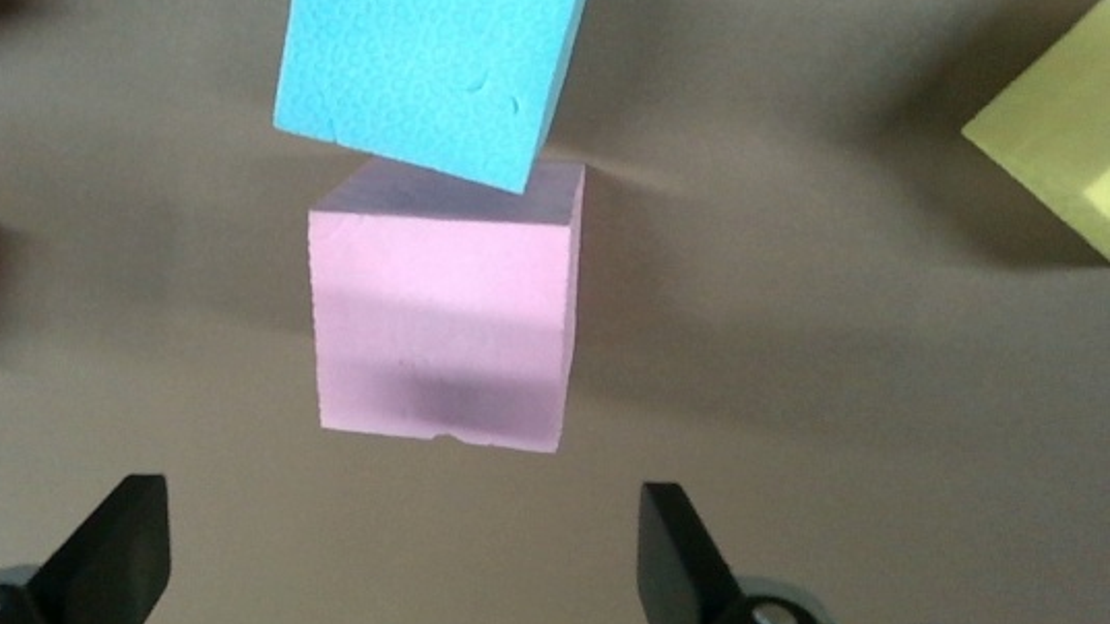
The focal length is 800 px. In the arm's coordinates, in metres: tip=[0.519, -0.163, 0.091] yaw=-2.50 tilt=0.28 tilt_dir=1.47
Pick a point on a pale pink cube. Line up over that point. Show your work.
Pale pink cube: pixel (447, 329)
Where the gripper would land: (443, 424)
Error right in the picture ≈ 0.002 m
Error up in the picture ≈ 0.026 m
Picture right, in the arm's axes = (cos(yaw), sin(yaw)) = (cos(-2.50), sin(-2.50)) = (-0.801, -0.598)
Picture up, in the arm's axes = (-sin(yaw), cos(yaw)) = (0.598, -0.801)
Move = error right × picture right + error up × picture up = 0.002 × (-0.801, -0.598) + 0.026 × (0.598, -0.801) = (0.014, -0.022) m
Goal = tip + move = (0.519, -0.163) + (0.014, -0.022) = (0.533, -0.185) m
Distance to move = √(0.014² + (-0.022)²) = 0.026 m
Already lined up (within 0.02 m)? 0.026 ≥ 0.02, so no
